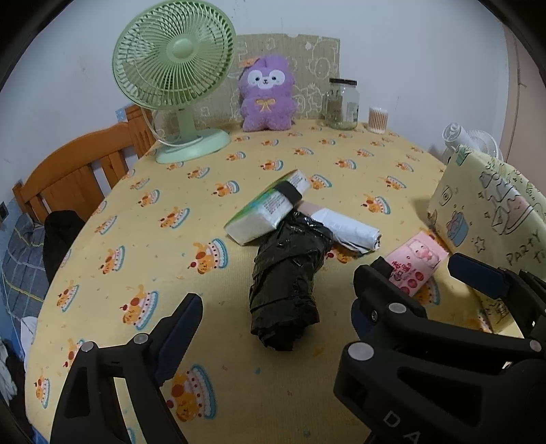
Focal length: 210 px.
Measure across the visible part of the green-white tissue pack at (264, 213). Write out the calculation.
Actual span ≈ 8.9 cm
Opposite edges: (233, 240), (307, 179)
Span in the image = √((307 - 233)² + (240 - 179)²) = 96 px
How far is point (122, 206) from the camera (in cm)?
25.8
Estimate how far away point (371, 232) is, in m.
0.16
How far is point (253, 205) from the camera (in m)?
0.16
